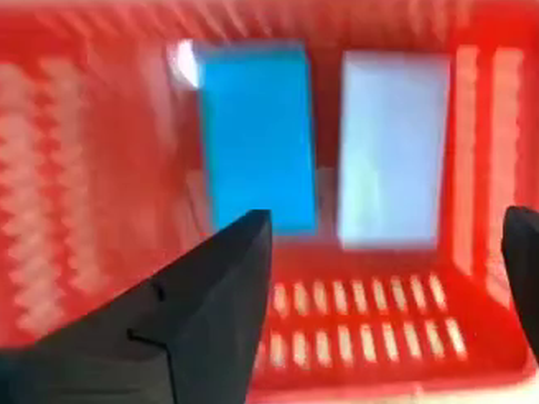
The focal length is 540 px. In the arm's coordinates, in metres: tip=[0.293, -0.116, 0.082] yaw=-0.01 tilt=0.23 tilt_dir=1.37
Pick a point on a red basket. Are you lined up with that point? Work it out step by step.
Red basket: at (393, 324)
Where the gripper would land: (371, 170)
Error right in the image ≈ 0.008 m
Error up in the image ≈ -0.053 m
Image right, in the arm's axes = (cos(yaw), sin(yaw)) = (cos(-0.01), sin(-0.01)) = (1.000, -0.010)
Image up, in the arm's axes = (-sin(yaw), cos(yaw)) = (0.010, 1.000)
Move = error right * image right + error up * image up = 0.008 * (1.000, -0.010) + (-0.053) * (0.010, 1.000) = (0.007, -0.053) m
Goal = tip + move = (0.293, -0.116) + (0.007, -0.053) = (0.300, -0.169) m
Length of the move = sqrt(0.007^2 + (-0.053)^2) = 0.053 m
Lined up (within 0.02 m)? 0.053 >= 0.02, so no
